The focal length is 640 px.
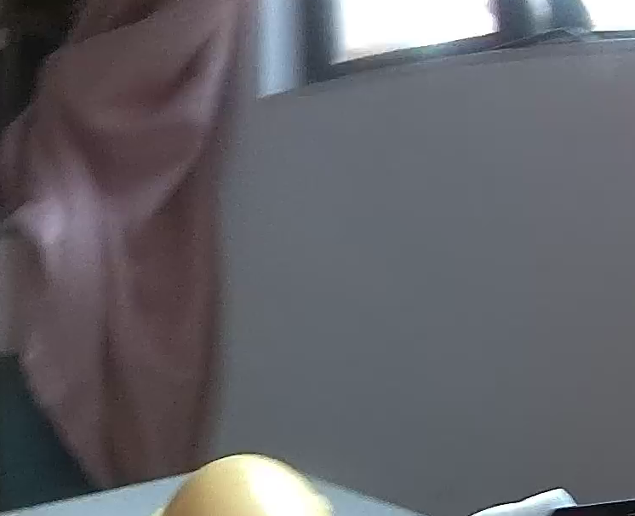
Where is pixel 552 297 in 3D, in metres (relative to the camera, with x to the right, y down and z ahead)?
(0.301, 0.037, 0.785)

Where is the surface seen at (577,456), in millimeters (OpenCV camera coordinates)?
(337, 229, 742)

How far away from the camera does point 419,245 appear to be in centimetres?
92.3

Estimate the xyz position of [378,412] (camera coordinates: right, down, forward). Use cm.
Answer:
(9.5, 23.0, 95.5)

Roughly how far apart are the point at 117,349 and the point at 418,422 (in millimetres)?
544

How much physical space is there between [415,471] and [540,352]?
0.875 feet

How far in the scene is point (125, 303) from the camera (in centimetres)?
111.0

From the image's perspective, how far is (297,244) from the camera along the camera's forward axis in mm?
1078

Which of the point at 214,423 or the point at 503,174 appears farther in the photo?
the point at 214,423

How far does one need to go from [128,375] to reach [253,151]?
1.511 feet

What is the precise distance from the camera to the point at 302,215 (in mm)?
1075

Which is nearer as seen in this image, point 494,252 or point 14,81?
point 494,252

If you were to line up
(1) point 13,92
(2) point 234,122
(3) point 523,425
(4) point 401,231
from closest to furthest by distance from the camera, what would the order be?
(3) point 523,425 < (4) point 401,231 < (2) point 234,122 < (1) point 13,92

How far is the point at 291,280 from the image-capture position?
1.086m

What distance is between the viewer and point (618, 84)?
0.729 meters

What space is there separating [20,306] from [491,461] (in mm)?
793

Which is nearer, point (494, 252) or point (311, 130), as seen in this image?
point (494, 252)

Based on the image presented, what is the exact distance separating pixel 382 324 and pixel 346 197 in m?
0.206

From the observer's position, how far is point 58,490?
3.454 ft

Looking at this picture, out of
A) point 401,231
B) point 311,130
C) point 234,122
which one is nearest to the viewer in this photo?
point 401,231

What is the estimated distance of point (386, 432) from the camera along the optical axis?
94.4 cm

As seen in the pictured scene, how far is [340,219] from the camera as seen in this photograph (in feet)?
3.352

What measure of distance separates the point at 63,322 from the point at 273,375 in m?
0.377
